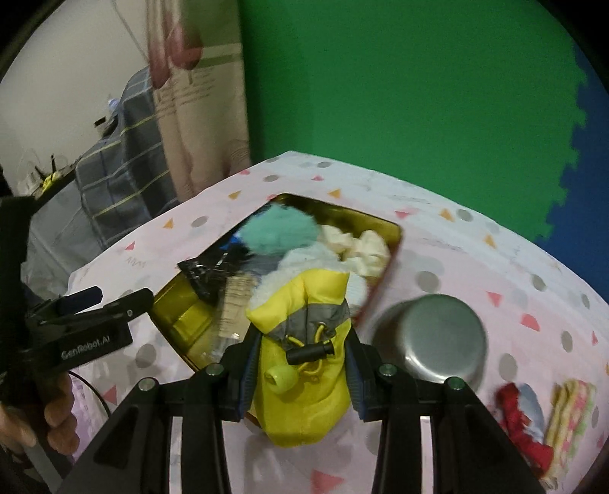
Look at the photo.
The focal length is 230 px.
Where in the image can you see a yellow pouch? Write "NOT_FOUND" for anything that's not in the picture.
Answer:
(305, 365)
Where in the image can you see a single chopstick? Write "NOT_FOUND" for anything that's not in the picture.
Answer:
NOT_FOUND
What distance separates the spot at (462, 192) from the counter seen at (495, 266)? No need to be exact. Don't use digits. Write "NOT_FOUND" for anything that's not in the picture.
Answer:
Sixteen centimetres.
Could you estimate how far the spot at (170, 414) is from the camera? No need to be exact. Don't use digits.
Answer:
Six centimetres.
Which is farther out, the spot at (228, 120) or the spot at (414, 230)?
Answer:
The spot at (228, 120).
